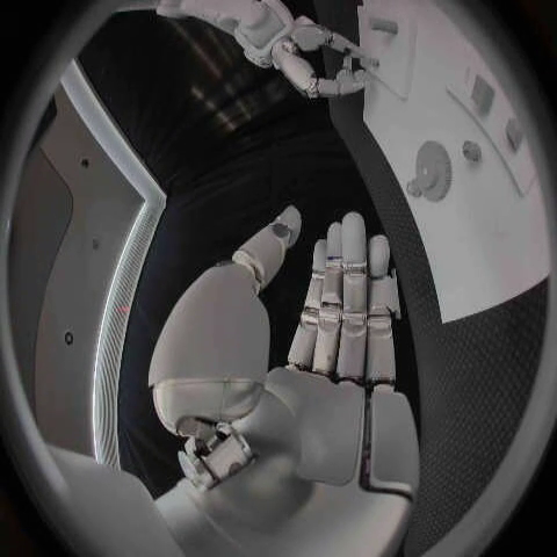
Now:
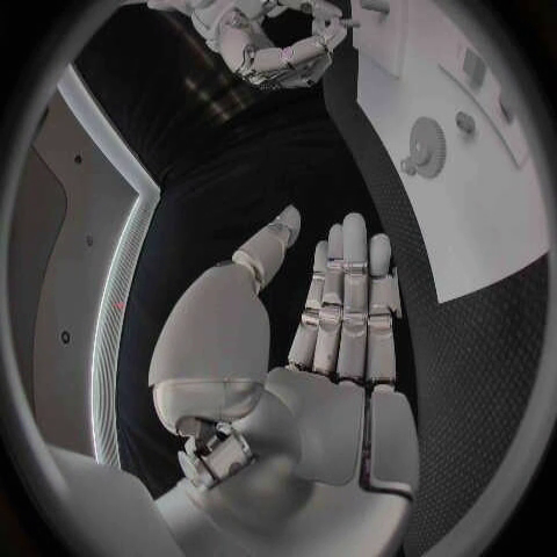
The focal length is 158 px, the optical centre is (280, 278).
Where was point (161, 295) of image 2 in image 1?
[166, 301]
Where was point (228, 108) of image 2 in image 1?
[234, 118]
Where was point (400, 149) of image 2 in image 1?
[407, 171]
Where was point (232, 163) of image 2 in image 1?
[238, 172]
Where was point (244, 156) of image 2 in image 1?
[250, 165]
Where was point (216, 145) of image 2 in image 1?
[222, 154]
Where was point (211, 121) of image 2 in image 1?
[218, 130]
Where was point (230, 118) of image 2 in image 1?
[236, 128]
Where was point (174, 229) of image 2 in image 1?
[180, 236]
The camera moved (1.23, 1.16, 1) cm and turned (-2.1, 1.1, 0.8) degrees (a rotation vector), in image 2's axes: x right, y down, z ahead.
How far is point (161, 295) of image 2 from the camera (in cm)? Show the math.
Same point in image 1: (166, 301)
Lens distortion: too large to triangulate
Estimated depth ≈ 94.6 cm
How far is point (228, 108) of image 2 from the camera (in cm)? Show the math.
Same point in image 1: (234, 118)
Lens distortion: too large to triangulate
Estimated depth ≈ 98.7 cm
